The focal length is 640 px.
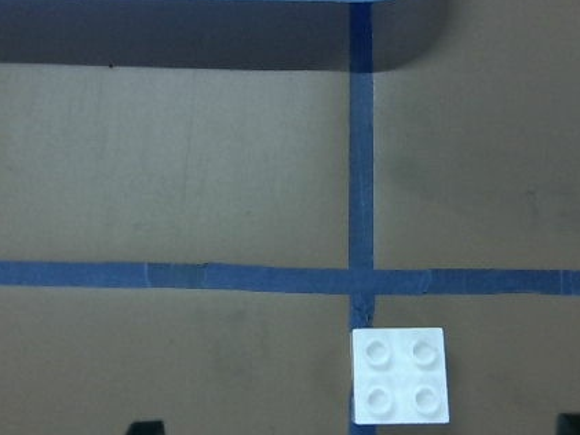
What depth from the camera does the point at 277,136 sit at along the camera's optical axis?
0.266 metres

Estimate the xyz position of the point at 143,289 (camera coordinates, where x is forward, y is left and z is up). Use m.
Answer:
(0.253, 0.057, -0.028)

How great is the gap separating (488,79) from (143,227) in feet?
0.512

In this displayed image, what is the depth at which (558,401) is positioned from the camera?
232 mm

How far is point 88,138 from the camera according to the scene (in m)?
0.271

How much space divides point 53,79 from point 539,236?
214 millimetres

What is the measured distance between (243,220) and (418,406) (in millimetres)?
98

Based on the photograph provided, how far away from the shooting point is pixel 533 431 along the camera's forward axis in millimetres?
230

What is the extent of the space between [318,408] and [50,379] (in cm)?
10.2

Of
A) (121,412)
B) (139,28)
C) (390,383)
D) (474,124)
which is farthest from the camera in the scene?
(139,28)

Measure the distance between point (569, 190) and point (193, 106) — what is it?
0.158m

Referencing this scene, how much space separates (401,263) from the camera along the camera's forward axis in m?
0.249

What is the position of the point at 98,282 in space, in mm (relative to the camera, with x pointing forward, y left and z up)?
(254, 75, -26)

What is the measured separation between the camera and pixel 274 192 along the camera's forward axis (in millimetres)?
260

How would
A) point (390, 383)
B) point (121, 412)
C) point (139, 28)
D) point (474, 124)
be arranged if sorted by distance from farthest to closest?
point (139, 28)
point (474, 124)
point (121, 412)
point (390, 383)

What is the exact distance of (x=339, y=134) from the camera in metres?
0.265

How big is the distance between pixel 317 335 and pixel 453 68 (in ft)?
0.415

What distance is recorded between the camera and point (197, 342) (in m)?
0.246

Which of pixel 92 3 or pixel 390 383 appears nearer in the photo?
pixel 390 383

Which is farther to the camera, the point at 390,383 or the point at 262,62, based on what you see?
the point at 262,62

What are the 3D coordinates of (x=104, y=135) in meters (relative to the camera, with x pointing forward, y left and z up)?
(0.271, 0.078, 0.035)

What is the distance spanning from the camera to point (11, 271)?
0.258 m

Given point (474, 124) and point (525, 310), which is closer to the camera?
point (525, 310)
